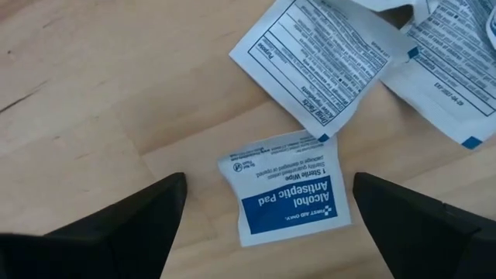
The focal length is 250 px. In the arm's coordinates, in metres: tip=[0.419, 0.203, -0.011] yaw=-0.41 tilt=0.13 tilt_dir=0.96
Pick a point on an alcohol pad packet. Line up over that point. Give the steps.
Alcohol pad packet: at (284, 188)
Spot straight below the gripper: (273, 186)
Error right in the picture ≈ 0.005 m
Error up in the picture ≈ 0.001 m
Picture right, in the arm's axes = (cos(yaw), sin(yaw)) = (cos(-0.41), sin(-0.41)) = (0.917, -0.399)
Picture up, in the arm's axes = (-sin(yaw), cos(yaw)) = (0.399, 0.917)
Move = error right × picture right + error up × picture up = 0.005 × (0.917, -0.399) + 0.001 × (0.399, 0.917) = (0.005, -0.001) m
Goal = tip + move = (0.419, 0.203) + (0.005, -0.001) = (0.424, 0.202) m
Length of the move = √(0.005² + (-0.001)²) = 0.005 m
Lined up before moving (within 0.02 m)? 0.005 < 0.02, so yes
